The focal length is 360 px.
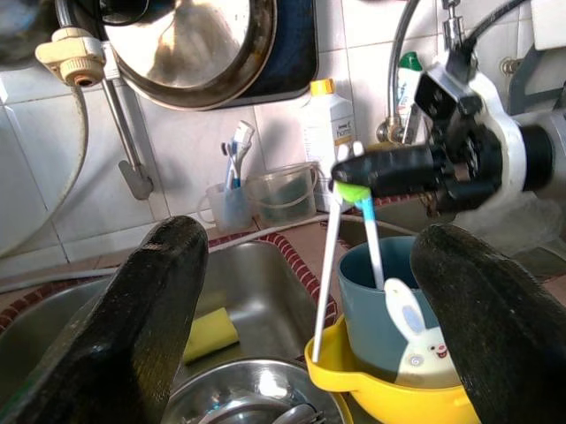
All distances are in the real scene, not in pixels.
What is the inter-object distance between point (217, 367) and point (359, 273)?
0.451ft

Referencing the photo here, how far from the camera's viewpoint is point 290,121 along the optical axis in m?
0.67

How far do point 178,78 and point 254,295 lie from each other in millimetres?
378

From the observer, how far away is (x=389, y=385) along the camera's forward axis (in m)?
0.21

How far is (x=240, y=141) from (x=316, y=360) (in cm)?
40.8

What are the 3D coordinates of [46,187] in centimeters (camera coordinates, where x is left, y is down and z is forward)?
(39.6, -3.5, 59.1)

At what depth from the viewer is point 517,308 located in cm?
6.3

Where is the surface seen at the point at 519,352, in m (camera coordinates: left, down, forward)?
(-0.041, 0.025, 0.061)

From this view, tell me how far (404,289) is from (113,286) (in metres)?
0.17

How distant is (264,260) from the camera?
0.60 m

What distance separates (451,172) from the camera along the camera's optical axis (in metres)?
0.24

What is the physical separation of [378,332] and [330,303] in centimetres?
17.9

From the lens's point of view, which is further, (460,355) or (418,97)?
(418,97)

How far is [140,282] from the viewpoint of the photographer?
0.216ft

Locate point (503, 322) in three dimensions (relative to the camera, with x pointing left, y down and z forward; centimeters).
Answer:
(-4.0, 2.1, 6.5)

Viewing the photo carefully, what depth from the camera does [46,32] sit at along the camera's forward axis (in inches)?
18.36

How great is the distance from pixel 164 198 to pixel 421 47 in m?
0.57

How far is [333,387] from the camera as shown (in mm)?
231

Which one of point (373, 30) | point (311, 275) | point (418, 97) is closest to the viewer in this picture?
point (418, 97)

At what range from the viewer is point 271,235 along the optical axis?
0.60 m

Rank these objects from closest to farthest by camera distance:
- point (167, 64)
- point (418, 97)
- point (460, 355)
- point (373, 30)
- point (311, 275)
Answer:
1. point (460, 355)
2. point (418, 97)
3. point (311, 275)
4. point (167, 64)
5. point (373, 30)

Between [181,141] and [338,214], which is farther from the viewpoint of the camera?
[181,141]

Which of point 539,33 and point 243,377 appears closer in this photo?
point 243,377
